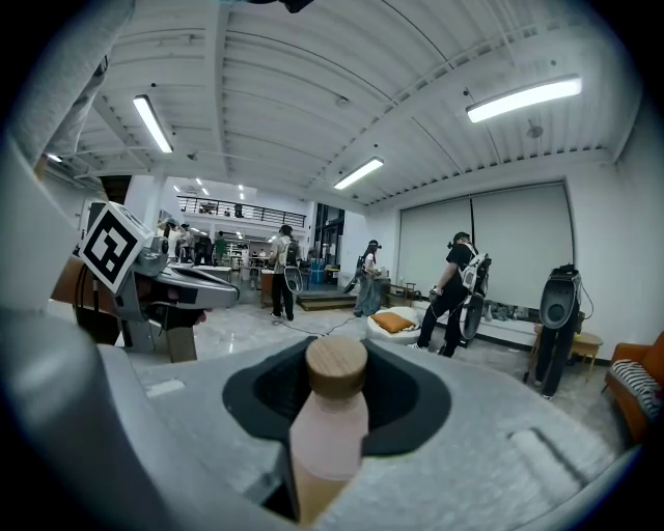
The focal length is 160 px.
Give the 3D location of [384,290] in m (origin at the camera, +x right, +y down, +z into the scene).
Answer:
(1.239, 0.718, 3.836)

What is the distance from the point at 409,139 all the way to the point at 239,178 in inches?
140.85

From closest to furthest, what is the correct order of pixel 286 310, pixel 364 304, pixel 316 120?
1. pixel 316 120
2. pixel 286 310
3. pixel 364 304

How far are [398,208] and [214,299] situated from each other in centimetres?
443.1

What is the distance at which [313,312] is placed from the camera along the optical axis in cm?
338.7

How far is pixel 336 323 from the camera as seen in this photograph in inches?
114.09

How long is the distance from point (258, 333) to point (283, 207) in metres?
5.12

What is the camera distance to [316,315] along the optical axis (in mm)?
3208

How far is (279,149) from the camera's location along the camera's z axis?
7.713 ft

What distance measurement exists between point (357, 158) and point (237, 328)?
3.52 meters

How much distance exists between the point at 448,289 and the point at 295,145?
10.111ft

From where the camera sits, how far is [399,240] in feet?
13.12

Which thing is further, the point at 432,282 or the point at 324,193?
the point at 324,193

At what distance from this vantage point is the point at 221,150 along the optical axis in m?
1.97

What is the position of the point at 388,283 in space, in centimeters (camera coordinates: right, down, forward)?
(133.1, 52.9, 379.6)

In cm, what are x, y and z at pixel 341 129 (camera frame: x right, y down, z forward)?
(9.0, -191.0, 183.7)

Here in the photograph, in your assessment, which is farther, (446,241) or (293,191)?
(293,191)

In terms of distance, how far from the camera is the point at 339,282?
5.79 meters

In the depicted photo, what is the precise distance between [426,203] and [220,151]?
4.34 meters

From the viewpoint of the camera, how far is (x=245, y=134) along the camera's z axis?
1.87 m

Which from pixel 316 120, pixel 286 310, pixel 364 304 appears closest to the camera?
pixel 316 120

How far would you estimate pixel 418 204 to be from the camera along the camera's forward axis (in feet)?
11.19

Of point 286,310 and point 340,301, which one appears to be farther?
point 340,301
